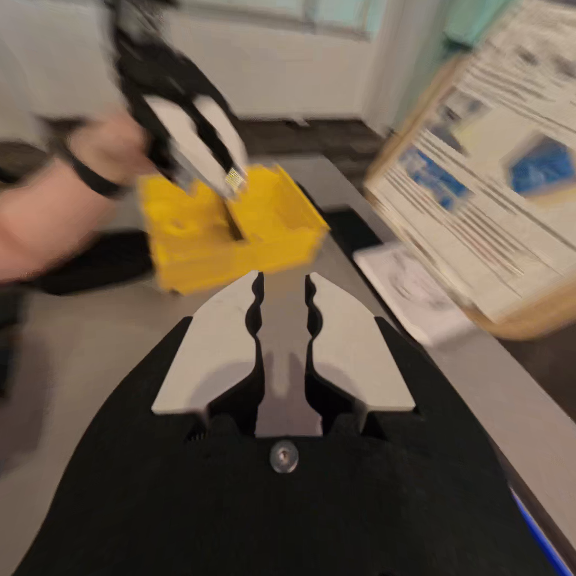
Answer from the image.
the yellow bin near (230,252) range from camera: 38.9 centimeters
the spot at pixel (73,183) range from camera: 30.5 centimeters
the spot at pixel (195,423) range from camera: 6.2 centimeters
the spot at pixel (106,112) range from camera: 212.8 centimeters
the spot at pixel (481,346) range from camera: 44.9 centimeters
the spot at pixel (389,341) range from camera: 8.4 centimeters
